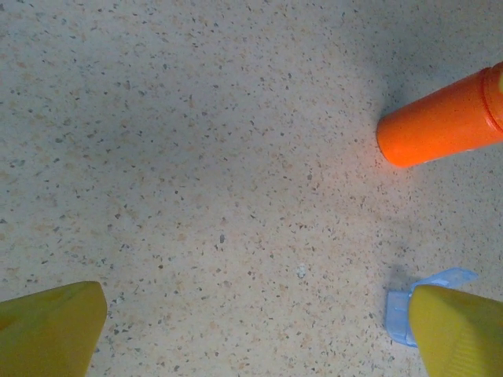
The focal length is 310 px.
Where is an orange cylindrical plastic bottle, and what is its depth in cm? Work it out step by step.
Location: (457, 119)
Endpoints: (436, 92), (459, 152)
Size in pixels = √((459 - 436)² + (152 - 92)²) = 64 px
Physical size ≈ 4.8 cm
Distance from the camera = focal length · physical size / size in pixels = 310 · 4.8 / 64 = 23.2 cm
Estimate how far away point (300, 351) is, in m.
0.207
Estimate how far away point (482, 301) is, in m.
0.076
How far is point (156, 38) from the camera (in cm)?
20.4
